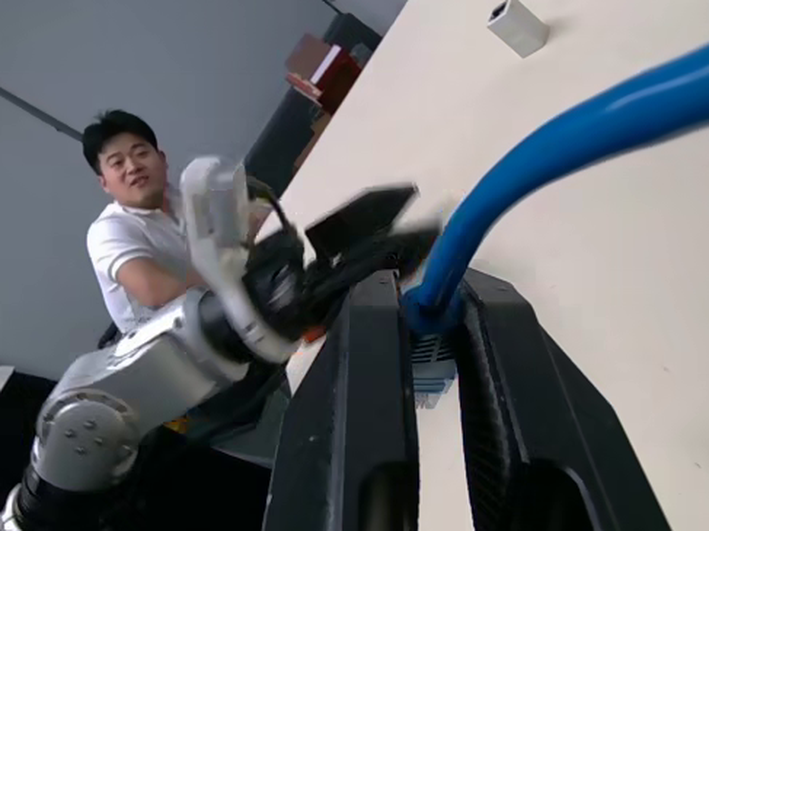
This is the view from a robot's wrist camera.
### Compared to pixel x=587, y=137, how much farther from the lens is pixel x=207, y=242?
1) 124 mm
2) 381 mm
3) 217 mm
3

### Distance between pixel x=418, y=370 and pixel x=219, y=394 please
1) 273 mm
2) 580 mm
1

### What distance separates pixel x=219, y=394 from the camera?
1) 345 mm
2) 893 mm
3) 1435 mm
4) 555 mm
1

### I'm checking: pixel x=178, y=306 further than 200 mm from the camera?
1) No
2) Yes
2

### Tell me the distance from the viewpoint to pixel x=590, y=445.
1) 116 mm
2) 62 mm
2

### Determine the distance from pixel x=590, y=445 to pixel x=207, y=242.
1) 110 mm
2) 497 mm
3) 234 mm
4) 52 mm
3

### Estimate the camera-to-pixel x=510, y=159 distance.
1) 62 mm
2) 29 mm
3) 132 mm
1

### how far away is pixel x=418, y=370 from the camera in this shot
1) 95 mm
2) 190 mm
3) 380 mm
1

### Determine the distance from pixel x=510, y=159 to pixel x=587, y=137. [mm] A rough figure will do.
9 mm

